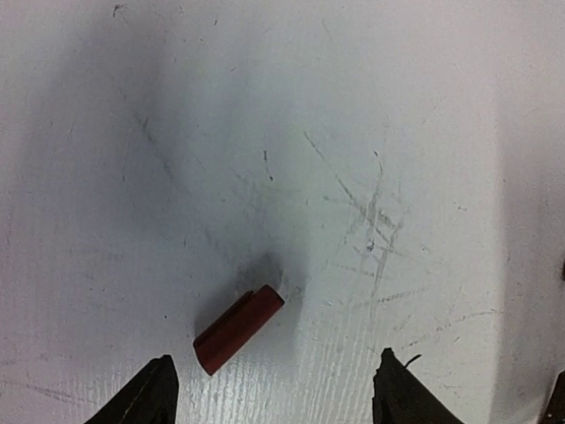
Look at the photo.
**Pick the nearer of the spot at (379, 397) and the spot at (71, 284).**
the spot at (379, 397)

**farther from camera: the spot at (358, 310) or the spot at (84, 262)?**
the spot at (358, 310)

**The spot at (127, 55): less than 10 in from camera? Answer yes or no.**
yes

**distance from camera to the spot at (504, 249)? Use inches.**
approx. 7.3 in

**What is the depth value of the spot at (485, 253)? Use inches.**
approx. 7.0 in

